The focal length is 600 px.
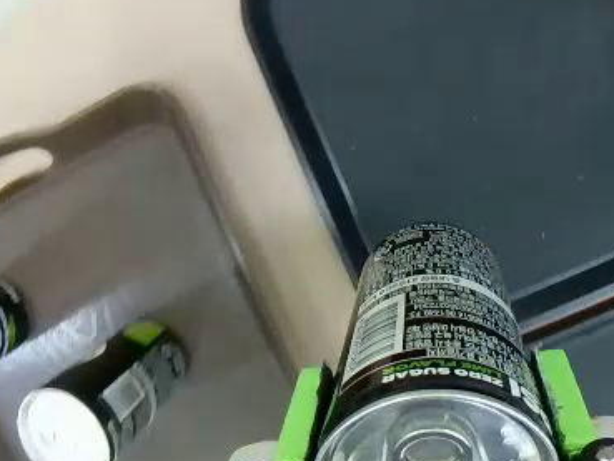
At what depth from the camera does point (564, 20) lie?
0.313 m

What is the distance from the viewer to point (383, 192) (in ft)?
1.106

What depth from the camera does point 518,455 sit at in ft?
0.417

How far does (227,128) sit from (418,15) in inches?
4.94

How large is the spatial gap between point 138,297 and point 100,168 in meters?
0.080

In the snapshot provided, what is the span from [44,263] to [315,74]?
0.204 meters

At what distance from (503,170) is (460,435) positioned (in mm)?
229

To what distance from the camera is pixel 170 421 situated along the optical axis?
36.9cm

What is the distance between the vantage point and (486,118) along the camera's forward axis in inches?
12.86

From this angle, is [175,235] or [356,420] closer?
[356,420]

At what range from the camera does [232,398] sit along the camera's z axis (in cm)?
36.5

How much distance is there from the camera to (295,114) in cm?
33.3

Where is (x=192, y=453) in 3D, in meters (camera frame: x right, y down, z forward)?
(-0.077, 0.145, 0.372)

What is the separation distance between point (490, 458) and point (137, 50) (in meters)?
0.295

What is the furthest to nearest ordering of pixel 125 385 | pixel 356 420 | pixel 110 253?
1. pixel 110 253
2. pixel 125 385
3. pixel 356 420

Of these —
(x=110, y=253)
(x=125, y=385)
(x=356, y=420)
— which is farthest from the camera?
(x=110, y=253)

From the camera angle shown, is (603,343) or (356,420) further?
(603,343)

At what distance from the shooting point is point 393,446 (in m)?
0.136

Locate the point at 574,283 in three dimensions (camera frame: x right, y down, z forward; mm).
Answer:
(162, 33, 341)

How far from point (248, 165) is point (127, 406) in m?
0.149

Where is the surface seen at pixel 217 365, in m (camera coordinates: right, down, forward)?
(-0.056, 0.083, 0.363)

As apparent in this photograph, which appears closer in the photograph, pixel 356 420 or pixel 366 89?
pixel 356 420

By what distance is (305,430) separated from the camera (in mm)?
154
